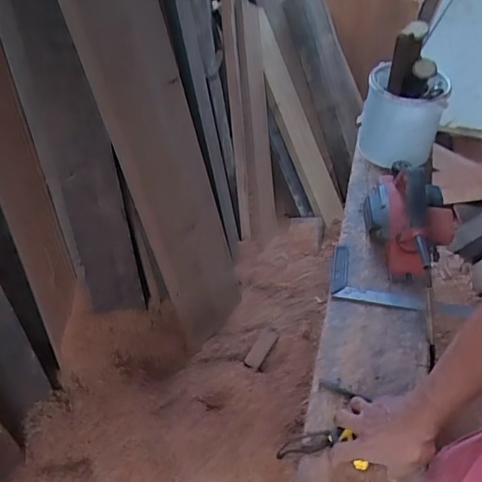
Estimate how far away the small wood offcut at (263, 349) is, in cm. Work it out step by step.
Opposite edges: (272, 330), (249, 367)
Physical size ≈ 10.1 cm
Apparent size = √((272 − 249)² + (367 − 330)²) = 44 px
Focal length ≈ 500 px
Distance from the camera = focal length × physical size / apparent size = 500 × 10.1 / 44 = 114.8 cm
